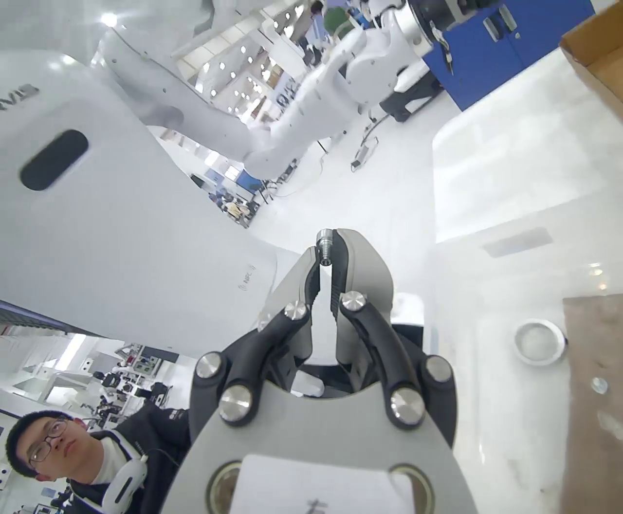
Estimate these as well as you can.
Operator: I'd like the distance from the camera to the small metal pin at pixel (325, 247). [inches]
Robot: About 5.0 inches
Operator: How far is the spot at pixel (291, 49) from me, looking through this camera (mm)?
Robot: About 4369 millimeters
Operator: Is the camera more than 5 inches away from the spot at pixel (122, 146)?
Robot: Yes
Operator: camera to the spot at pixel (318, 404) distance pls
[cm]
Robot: About 6.0 centimeters
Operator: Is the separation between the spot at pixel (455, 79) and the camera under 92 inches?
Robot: Yes
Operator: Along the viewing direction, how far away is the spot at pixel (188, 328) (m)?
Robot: About 0.296 meters
